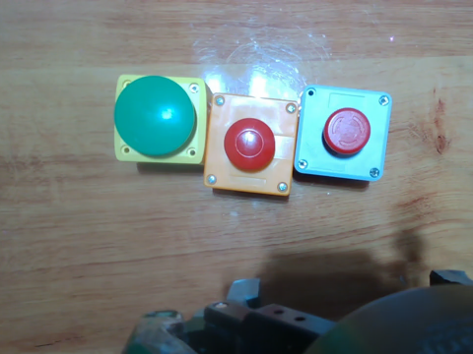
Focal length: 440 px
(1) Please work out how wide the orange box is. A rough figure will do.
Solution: Approximately 0.07 m.
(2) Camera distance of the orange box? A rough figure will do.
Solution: Approximately 0.34 m.
